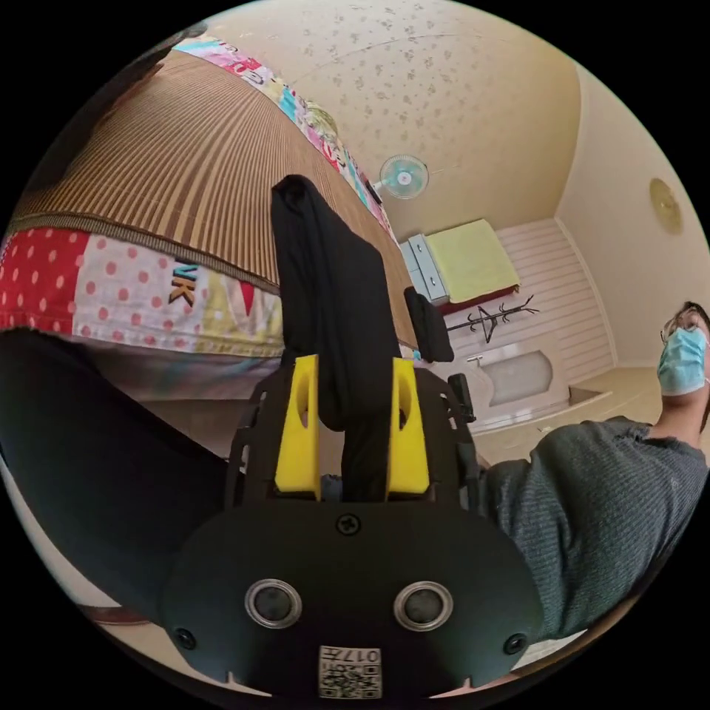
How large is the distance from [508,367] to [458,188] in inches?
89.82

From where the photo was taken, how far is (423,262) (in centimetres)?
232.6

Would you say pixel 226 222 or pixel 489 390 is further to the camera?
pixel 489 390

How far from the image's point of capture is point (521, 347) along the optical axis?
89.95 inches

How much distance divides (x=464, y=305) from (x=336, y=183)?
231.6 centimetres

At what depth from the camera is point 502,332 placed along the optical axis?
2.394 m

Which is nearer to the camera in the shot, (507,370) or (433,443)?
(433,443)

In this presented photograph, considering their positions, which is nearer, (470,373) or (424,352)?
(424,352)

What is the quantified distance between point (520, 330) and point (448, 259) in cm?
135.1

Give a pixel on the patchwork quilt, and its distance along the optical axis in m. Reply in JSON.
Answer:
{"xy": [185, 285], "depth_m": 0.152}

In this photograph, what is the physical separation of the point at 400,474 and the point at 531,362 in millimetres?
3155

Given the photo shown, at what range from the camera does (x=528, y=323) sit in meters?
2.229

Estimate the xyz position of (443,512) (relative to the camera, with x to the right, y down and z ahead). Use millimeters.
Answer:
(24, 43, 48)

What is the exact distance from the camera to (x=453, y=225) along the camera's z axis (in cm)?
224.8

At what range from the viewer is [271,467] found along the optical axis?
0.211 feet

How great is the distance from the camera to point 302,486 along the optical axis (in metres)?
0.060

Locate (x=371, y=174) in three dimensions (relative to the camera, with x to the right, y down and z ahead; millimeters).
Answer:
(121, -1656, 1398)

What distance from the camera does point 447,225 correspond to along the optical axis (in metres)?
2.250
